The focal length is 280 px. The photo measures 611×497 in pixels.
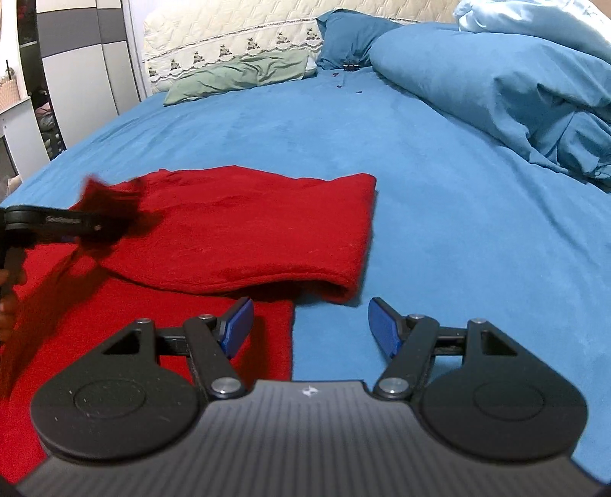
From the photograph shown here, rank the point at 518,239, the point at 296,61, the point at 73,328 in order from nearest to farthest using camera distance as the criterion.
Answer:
the point at 73,328 → the point at 518,239 → the point at 296,61

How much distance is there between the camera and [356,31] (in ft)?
3.33

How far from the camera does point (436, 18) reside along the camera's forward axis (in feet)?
3.33

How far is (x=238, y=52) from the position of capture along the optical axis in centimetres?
117.4

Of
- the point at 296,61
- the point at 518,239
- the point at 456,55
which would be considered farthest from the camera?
the point at 296,61

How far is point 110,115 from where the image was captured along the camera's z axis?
121.6 cm

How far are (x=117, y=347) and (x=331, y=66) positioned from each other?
132.7 cm

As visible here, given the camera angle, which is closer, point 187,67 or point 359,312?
point 359,312

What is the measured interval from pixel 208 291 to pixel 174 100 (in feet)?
3.83

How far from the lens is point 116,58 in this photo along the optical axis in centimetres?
113.8

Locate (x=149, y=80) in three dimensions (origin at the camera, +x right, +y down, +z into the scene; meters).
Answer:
(-0.913, -0.926, 1.229)

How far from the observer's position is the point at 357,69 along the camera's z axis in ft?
3.51

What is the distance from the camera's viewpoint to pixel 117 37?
3.513 feet

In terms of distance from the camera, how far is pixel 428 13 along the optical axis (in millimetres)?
1006

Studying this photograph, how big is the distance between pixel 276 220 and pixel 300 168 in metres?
0.17

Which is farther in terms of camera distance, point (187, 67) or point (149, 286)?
point (187, 67)

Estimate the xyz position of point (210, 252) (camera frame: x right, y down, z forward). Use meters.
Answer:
(-0.068, 0.007, 0.186)

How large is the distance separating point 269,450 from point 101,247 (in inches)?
10.64

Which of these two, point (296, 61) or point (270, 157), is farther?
point (296, 61)

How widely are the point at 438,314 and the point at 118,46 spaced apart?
2.02 meters

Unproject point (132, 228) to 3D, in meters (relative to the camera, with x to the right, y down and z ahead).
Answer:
(-0.161, -0.013, 0.221)

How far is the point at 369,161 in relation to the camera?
34.0 cm

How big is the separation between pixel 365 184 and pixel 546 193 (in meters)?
0.21
